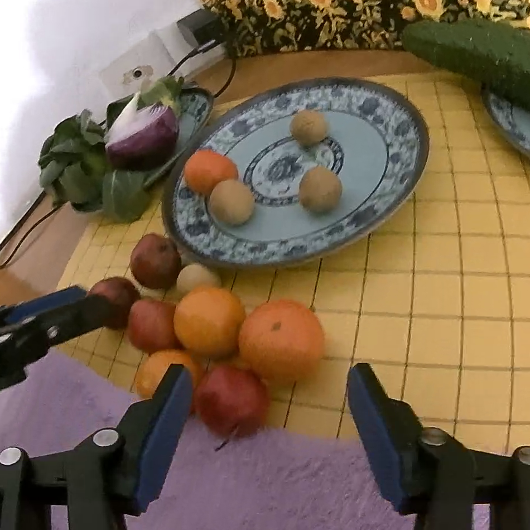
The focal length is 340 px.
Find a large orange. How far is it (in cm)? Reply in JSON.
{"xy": [282, 340], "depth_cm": 12.8}
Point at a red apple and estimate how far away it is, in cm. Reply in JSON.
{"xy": [232, 399], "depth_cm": 12.7}
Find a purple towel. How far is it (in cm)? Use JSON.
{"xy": [326, 510], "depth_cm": 10.8}
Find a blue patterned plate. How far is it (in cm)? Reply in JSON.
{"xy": [393, 153], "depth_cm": 18.5}
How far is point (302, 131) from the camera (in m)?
0.209
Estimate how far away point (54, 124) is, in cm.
36.5
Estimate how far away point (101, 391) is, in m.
0.174
